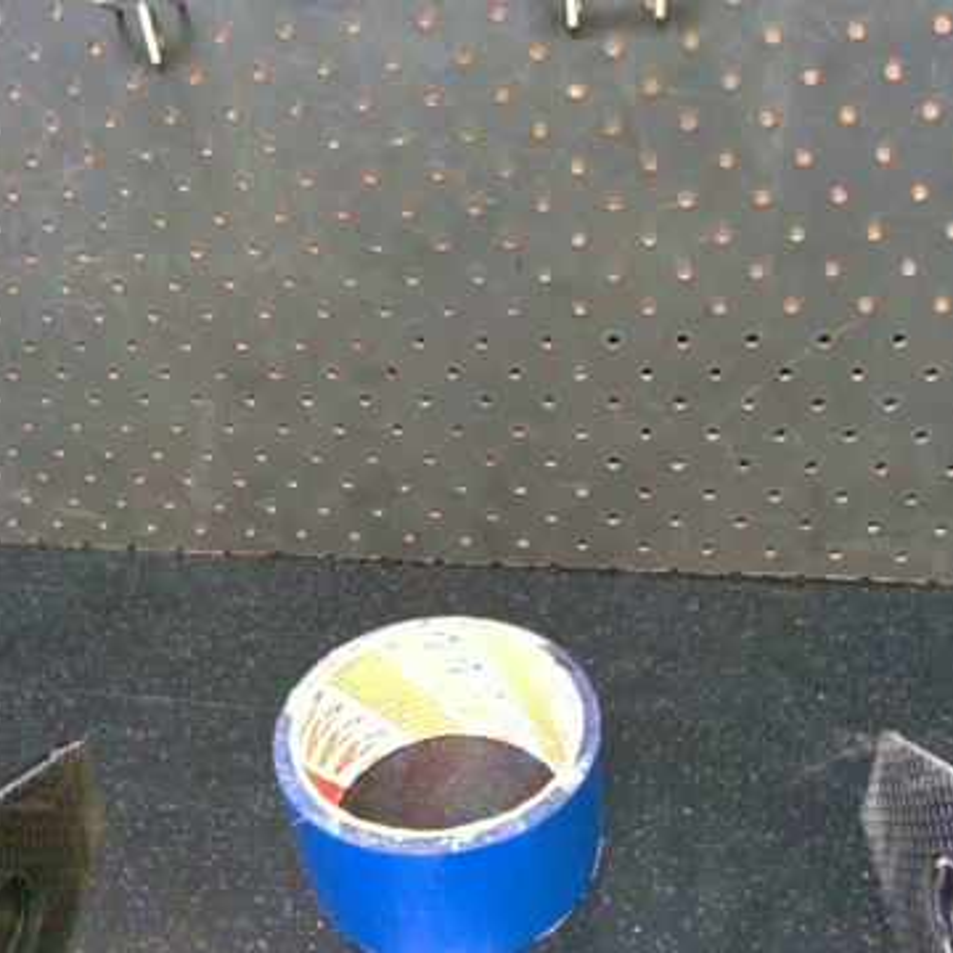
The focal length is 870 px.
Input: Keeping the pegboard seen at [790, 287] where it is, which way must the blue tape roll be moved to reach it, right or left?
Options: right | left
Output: right
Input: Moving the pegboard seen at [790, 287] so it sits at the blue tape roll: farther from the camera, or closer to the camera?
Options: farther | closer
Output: closer
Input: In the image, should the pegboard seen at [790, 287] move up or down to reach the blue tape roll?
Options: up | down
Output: down
